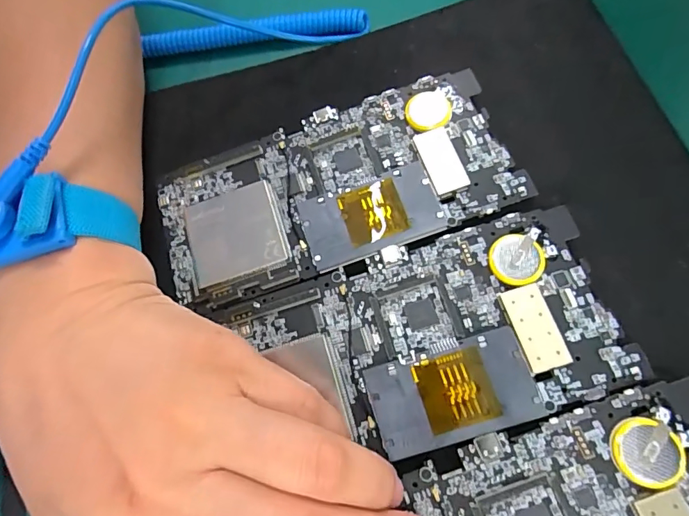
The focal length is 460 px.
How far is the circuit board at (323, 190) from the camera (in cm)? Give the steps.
Edge pixels: (169, 265), (506, 147)
True size ≈ 15.8 cm
Size in the image = √((506 - 169)² + (265 - 147)²) = 357 px
Depth = focal length × true size / size in the image = 460 × 15.8 / 357 = 20.4 cm
